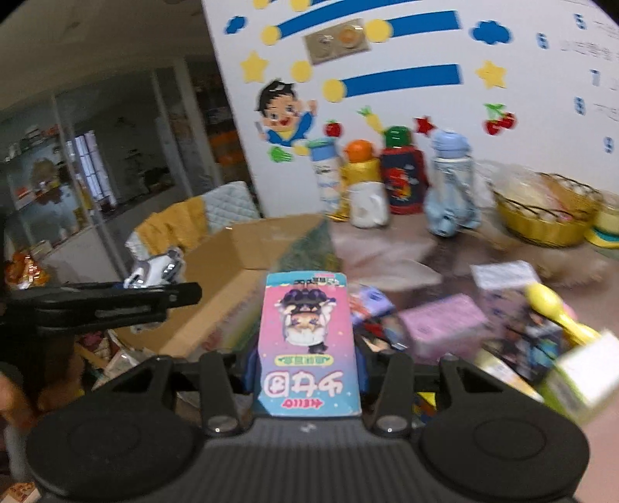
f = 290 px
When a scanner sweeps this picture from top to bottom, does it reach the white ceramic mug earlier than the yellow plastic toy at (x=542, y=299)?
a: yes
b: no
a: yes
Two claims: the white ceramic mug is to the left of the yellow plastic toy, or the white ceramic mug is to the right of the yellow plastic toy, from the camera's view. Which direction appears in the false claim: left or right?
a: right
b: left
a: right
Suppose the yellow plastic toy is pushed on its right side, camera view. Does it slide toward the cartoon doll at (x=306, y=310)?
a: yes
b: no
a: yes
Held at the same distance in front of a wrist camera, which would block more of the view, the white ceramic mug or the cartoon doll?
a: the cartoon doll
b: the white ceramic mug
b: the white ceramic mug
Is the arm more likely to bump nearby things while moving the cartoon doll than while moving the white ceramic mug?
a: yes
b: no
b: no
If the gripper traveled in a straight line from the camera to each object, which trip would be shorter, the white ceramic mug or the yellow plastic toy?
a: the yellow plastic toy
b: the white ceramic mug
a: the yellow plastic toy
